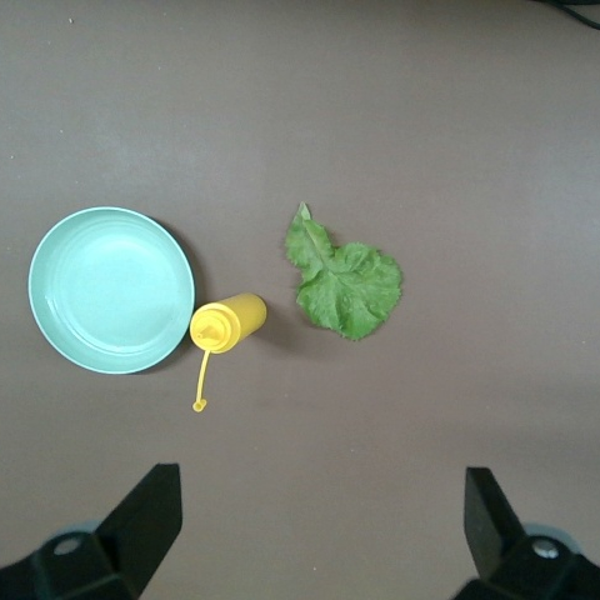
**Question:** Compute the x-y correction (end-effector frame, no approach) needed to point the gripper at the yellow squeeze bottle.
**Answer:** 4.2 in left and 0.4 in up.

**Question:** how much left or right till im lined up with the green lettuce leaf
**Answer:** Just about 0.1 in right.

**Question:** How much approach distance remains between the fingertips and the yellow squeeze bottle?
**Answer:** Roughly 11.1 in.

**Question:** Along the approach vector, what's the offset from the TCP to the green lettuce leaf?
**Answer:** Something like 16.4 in.

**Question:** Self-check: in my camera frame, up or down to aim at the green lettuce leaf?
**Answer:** It has to go up to point at the green lettuce leaf.

